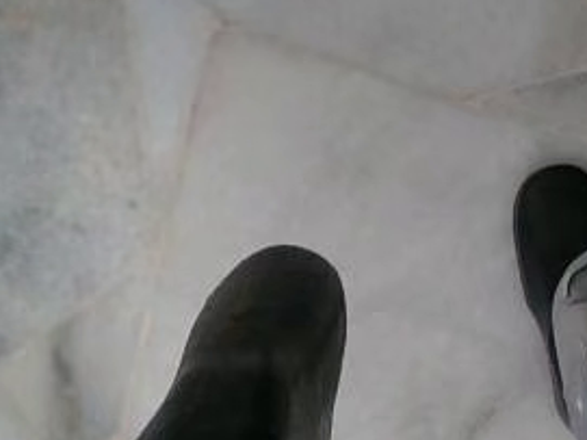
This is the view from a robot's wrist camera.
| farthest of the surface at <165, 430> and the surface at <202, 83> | The surface at <202, 83> |
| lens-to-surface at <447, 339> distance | 64 centimeters |
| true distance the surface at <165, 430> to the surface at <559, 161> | 58 centimeters |
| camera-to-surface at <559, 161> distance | 61 centimeters |
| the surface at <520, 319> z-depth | 62 centimeters |
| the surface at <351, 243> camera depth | 65 centimeters |
